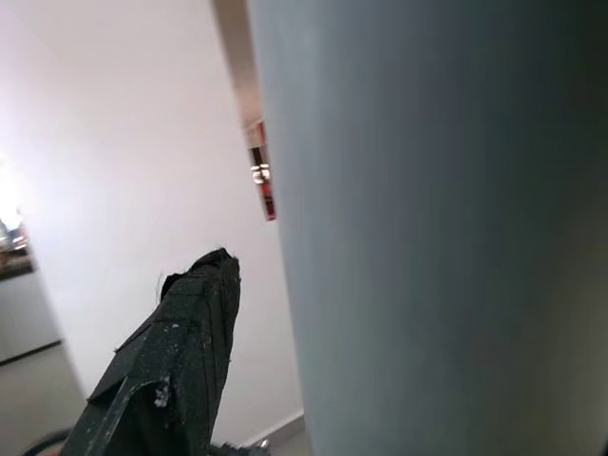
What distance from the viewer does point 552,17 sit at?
0.134 ft

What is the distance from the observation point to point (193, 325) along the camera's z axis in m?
0.071

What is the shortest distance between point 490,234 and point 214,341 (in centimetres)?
5.7

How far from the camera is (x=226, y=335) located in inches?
3.38

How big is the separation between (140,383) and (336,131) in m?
0.050

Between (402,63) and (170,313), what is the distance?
61 millimetres

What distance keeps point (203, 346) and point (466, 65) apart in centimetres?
6.3

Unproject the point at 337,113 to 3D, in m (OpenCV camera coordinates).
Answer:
(0.004, -0.014, 0.049)

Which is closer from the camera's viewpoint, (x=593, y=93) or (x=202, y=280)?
(x=593, y=93)

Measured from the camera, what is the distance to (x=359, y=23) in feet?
0.211

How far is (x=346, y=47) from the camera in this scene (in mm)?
66

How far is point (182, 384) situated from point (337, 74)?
0.054m

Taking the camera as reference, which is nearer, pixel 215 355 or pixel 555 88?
pixel 555 88

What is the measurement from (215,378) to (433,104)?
0.064 metres

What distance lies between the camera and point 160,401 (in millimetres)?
62

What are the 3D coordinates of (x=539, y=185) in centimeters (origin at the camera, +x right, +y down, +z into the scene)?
(2.6, -0.4, 4.4)

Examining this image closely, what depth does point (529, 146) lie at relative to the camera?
4.3cm

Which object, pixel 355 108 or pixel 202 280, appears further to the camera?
pixel 202 280

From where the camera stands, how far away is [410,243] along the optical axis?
0.048 metres

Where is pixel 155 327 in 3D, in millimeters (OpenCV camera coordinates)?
(-28, 19, 71)

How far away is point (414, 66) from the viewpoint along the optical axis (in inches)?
1.72
